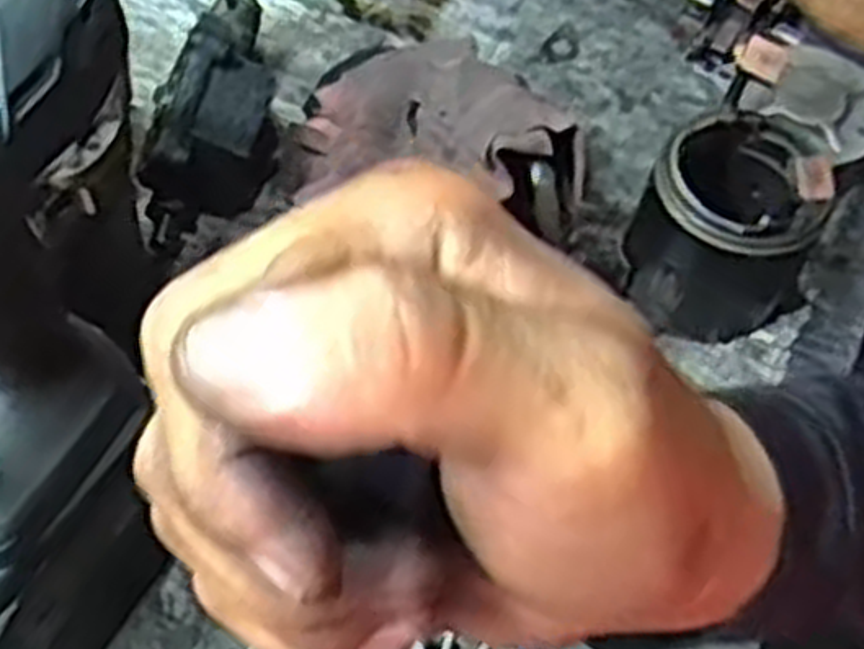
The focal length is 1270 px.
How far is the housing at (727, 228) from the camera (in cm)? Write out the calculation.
Endpoints: (727, 113), (727, 342)
Real size ≈ 10.9 cm
Size in pixels = 342 - 113 = 229 px
Depth = focal length × real size / size in pixels = 1270 × 10.9 / 229 = 60.4 cm
